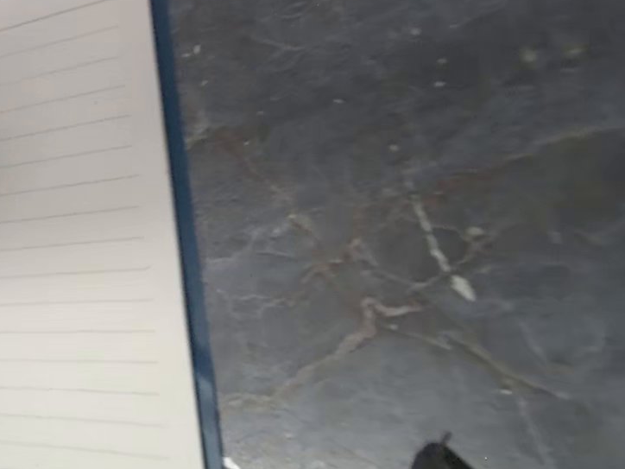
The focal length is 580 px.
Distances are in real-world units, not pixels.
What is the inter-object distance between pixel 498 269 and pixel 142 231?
97mm

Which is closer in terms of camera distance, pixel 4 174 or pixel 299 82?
pixel 299 82

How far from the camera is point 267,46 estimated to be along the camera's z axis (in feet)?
0.541

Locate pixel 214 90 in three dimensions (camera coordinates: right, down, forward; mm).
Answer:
(-29, -40, 169)

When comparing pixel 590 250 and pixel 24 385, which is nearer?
pixel 590 250

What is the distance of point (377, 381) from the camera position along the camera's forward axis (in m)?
0.172

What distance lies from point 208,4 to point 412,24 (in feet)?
0.187

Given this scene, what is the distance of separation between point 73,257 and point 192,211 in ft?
0.149

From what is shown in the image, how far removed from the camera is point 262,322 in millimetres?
176

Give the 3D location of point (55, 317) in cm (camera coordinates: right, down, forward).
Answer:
(-8.7, 2.7, 18.8)

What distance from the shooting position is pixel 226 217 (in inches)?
6.84

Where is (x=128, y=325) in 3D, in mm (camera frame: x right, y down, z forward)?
(-59, 27, 183)

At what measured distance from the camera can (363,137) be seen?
16.4cm

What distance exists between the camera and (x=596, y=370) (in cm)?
16.2

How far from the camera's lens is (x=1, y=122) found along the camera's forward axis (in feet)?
0.603

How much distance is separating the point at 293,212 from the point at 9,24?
11.6 centimetres

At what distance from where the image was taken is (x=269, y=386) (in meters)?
0.178

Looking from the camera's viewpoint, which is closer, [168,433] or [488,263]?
[488,263]

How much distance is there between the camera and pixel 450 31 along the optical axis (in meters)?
0.156

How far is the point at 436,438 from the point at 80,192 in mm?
120

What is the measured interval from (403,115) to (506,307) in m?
0.049
